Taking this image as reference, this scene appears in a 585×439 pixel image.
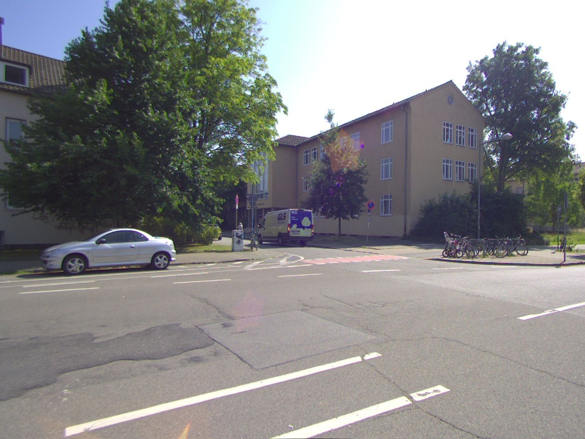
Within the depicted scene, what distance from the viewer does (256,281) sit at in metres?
8.98

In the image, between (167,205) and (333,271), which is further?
(167,205)

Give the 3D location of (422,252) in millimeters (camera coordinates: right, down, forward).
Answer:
(7084, 1725, 19260)

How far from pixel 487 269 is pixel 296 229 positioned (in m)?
14.3

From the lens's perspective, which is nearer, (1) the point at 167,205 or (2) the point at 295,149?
(1) the point at 167,205

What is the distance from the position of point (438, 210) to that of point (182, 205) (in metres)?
21.4

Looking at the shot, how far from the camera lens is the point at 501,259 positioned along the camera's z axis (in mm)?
15437

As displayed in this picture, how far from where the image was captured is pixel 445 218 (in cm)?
2850

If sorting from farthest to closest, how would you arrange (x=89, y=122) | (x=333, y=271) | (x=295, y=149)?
(x=295, y=149), (x=89, y=122), (x=333, y=271)

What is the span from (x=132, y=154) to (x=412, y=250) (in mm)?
14897

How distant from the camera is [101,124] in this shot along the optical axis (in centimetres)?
1554

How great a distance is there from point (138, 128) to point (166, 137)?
1.10 m

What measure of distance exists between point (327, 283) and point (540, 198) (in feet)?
184

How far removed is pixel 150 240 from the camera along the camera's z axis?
12272mm

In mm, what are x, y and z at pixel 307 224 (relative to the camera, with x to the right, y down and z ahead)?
(1075, 355, 25062)

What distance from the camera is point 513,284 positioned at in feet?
28.4

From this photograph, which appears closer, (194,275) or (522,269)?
(194,275)

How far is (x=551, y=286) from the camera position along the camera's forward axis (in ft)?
27.4

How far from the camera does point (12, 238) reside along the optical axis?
1873 cm

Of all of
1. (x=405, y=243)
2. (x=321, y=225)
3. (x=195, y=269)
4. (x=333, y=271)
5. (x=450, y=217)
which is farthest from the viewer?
(x=321, y=225)

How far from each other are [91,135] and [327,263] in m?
10.7

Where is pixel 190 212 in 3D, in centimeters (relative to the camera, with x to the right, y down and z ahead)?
(-501, -35, 1810)

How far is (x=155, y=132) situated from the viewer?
1542cm
